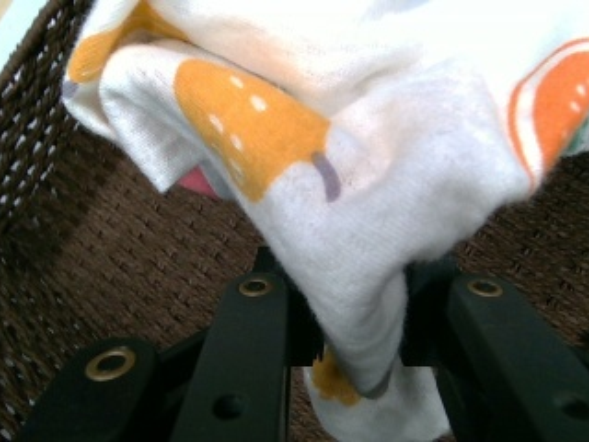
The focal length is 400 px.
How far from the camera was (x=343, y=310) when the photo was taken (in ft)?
0.214

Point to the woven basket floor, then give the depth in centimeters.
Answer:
[92,249], 27.9 centimeters

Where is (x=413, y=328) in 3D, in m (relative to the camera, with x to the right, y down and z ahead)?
(0.025, 0.023, 0.082)

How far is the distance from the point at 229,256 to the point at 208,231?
22 mm

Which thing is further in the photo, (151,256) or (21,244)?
(21,244)

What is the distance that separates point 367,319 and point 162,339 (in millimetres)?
224

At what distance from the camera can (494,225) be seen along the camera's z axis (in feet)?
0.726

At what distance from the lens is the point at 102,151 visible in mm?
282

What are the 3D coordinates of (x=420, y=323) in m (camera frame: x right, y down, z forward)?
(0.026, 0.021, 0.082)

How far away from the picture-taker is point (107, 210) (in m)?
0.278

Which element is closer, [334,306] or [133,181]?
[334,306]

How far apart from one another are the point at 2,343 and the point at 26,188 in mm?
112

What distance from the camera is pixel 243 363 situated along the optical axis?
0.191 feet

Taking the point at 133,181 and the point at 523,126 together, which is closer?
the point at 523,126

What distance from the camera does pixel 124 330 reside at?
0.879 feet

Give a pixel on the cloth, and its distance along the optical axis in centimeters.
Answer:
(361, 229), 6.0 centimeters

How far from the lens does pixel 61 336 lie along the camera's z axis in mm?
245

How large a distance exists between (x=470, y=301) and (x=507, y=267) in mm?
173

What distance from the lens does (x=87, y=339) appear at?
0.258 m
